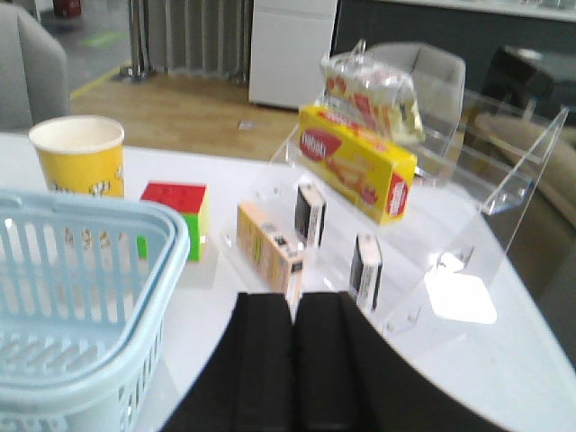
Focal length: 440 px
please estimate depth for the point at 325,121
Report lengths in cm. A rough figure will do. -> 57 cm
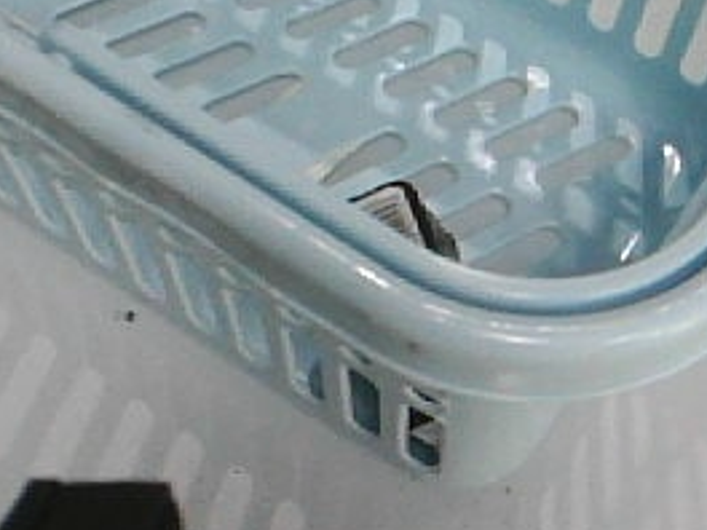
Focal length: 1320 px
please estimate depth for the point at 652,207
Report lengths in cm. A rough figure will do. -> 45 cm
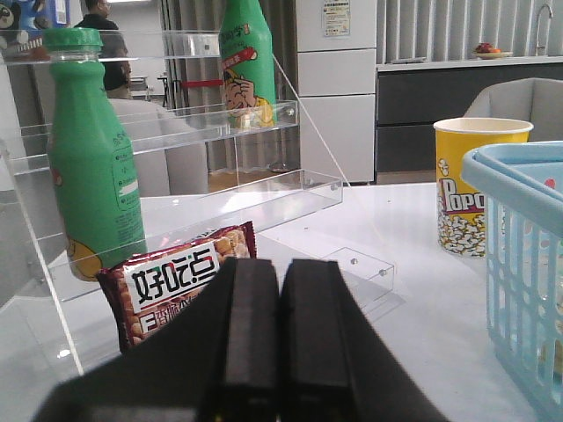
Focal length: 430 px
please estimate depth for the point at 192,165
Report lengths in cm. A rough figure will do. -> 162 cm
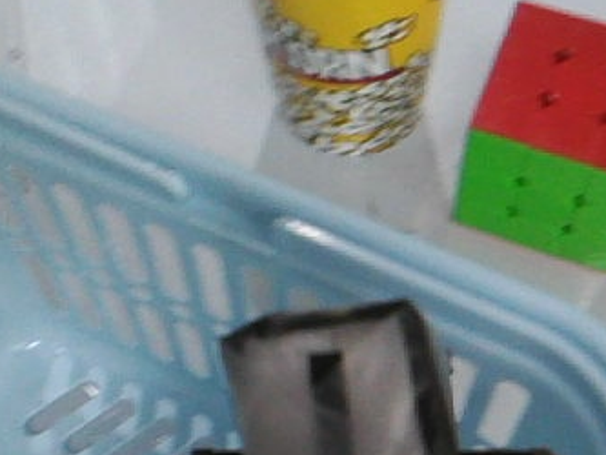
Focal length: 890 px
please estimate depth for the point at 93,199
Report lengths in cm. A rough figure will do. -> 32 cm
